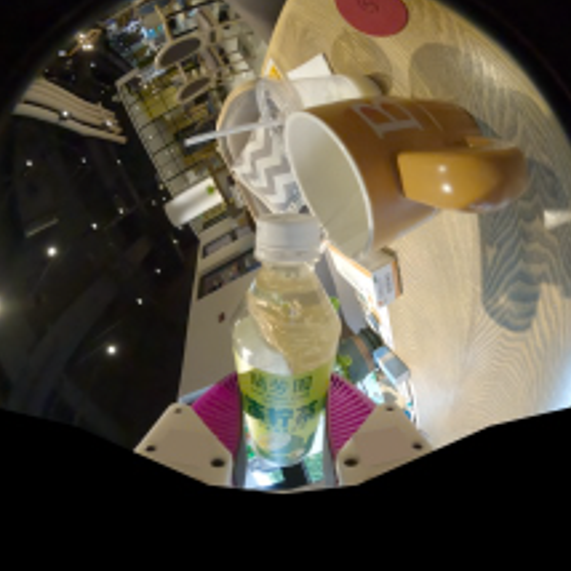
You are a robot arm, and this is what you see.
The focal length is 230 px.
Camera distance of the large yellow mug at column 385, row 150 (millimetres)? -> Approximately 73 millimetres.
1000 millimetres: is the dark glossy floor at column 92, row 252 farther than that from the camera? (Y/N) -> Y
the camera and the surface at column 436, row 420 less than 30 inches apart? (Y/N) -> Y
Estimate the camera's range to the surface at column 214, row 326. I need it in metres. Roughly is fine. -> 2.94 metres or so.
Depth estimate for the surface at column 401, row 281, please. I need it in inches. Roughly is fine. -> 13 inches.
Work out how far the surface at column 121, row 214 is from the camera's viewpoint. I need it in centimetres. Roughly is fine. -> Around 308 centimetres.
